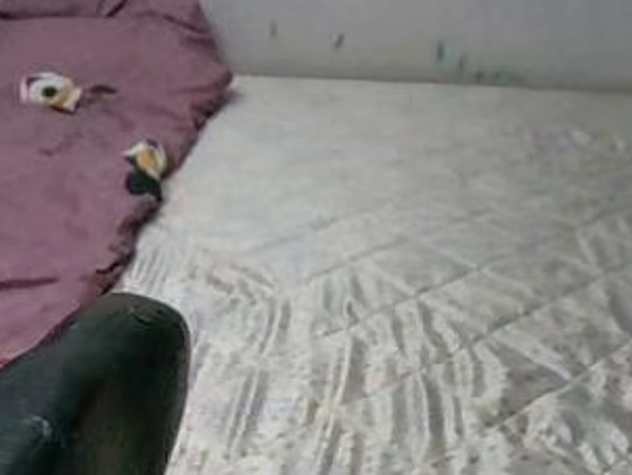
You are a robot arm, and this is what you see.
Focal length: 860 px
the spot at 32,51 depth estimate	137 cm.
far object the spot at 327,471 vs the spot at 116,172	The spot at 116,172.
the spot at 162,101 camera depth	128 cm.
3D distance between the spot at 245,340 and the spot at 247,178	38 cm.
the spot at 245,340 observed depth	78 cm.
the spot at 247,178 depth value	112 cm.
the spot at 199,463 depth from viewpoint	63 cm.
